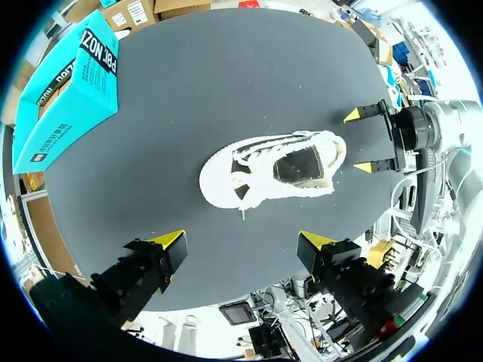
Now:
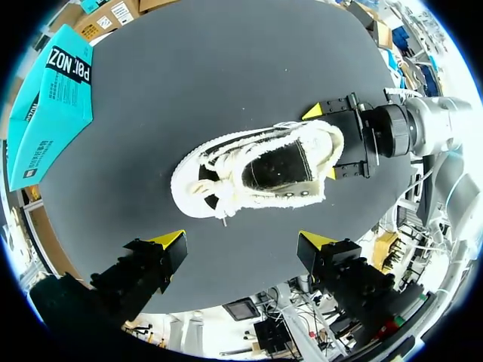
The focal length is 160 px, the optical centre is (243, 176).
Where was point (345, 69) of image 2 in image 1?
[347, 86]
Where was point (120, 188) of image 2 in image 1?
[142, 181]
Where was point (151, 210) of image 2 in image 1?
[173, 203]
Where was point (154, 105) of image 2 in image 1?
[184, 106]
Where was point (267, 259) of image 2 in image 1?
[277, 253]
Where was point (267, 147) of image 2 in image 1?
[292, 148]
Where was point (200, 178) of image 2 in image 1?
[233, 171]
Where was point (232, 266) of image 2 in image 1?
[245, 259]
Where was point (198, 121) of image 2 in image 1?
[225, 124]
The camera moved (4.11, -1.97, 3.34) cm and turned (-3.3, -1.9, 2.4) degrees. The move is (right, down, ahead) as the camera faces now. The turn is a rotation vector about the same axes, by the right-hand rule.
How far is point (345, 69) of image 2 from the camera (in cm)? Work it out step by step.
Same point in image 1: (347, 86)
Lens distortion: too large to triangulate
Estimated depth ≈ 24.3 cm
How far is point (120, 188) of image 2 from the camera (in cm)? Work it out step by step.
Same point in image 1: (142, 181)
Lens distortion: too large to triangulate
Estimated depth ≈ 21.2 cm
